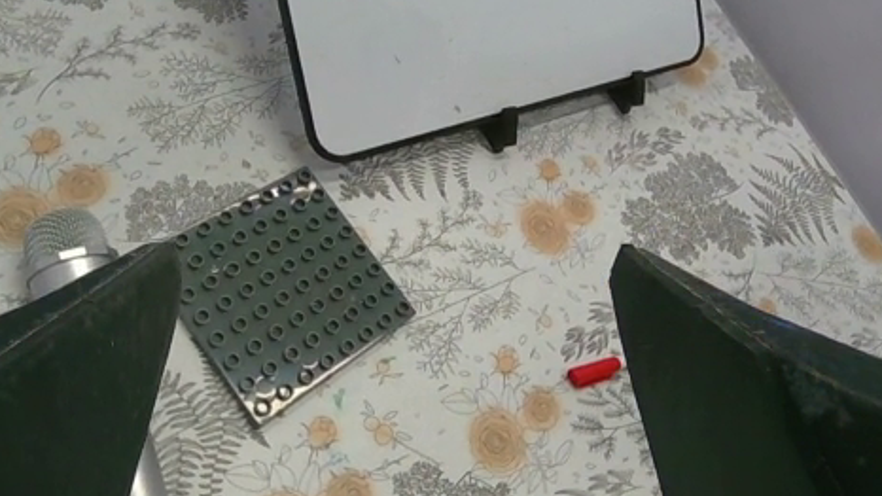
The marker sits fifty-two centimetres from the camera.
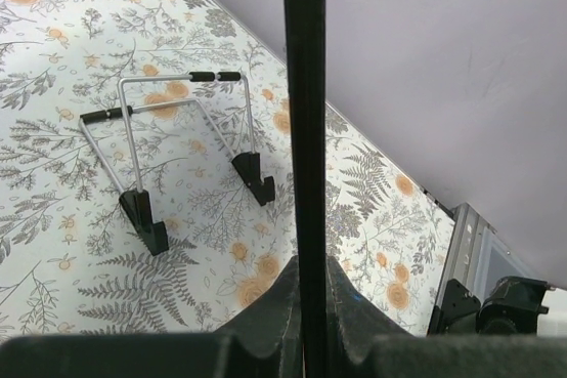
The black strip at (96,117) sits forty-four centimetres from the camera.
